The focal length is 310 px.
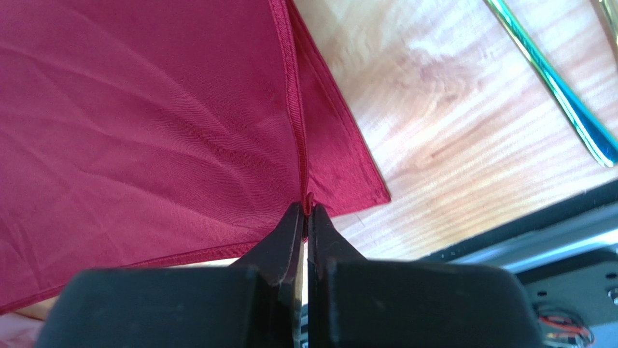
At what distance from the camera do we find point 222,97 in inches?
7.06

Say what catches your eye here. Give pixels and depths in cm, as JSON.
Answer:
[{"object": "utensils", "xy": [558, 87], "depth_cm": 14.4}]

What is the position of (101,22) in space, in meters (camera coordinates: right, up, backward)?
(-0.110, 0.081, -0.166)

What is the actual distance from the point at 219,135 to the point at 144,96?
0.167 feet

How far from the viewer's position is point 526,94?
5.88 inches

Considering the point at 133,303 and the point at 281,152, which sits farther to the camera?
the point at 281,152

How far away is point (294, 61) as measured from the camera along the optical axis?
160 millimetres

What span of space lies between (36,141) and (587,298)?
415 mm

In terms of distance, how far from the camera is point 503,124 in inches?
6.33

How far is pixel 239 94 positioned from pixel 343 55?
0.06 metres

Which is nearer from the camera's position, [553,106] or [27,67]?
[553,106]

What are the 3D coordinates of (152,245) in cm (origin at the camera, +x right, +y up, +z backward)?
(-13.4, -6.4, -27.1)

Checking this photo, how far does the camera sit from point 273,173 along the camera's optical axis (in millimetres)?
204

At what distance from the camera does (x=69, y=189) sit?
0.25 meters

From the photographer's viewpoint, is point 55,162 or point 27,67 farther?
point 55,162

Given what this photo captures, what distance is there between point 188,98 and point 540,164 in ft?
0.67

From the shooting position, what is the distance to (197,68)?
0.561 feet

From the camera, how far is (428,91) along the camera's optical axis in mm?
157
